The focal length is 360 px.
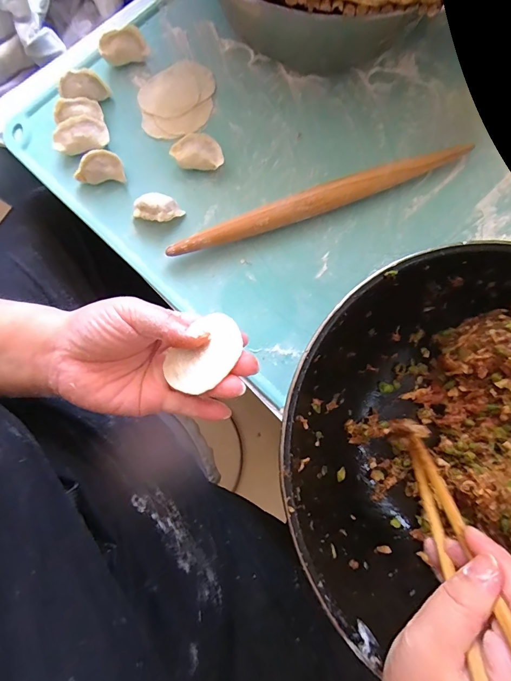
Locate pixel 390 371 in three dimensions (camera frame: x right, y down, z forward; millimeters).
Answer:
(127, 29, 341)

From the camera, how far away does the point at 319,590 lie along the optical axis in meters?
0.227

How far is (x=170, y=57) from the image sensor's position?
1.345 feet

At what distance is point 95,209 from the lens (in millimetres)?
381

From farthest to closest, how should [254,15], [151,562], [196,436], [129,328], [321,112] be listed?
1. [196,436]
2. [321,112]
3. [254,15]
4. [151,562]
5. [129,328]

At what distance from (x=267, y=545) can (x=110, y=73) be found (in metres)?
0.550

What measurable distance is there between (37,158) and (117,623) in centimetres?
43.0

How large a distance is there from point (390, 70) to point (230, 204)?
0.241 metres

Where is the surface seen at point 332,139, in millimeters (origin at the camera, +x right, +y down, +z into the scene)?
(84, -218, 392)

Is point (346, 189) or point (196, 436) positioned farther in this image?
point (196, 436)

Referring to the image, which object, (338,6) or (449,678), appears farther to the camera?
(338,6)

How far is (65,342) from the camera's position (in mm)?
224

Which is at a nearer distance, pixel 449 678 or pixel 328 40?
pixel 449 678

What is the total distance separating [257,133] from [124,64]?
17.1cm

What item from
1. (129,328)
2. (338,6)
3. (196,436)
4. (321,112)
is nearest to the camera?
(129,328)

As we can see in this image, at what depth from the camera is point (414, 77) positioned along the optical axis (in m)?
0.405

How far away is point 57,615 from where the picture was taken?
15.5 centimetres

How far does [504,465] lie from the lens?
11.23 inches

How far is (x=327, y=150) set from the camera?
0.388 metres

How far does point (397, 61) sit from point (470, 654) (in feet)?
1.714

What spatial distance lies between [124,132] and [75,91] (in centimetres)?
5.7

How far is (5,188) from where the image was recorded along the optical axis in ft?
2.085

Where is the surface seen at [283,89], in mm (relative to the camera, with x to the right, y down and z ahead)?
(31, -281, 404)
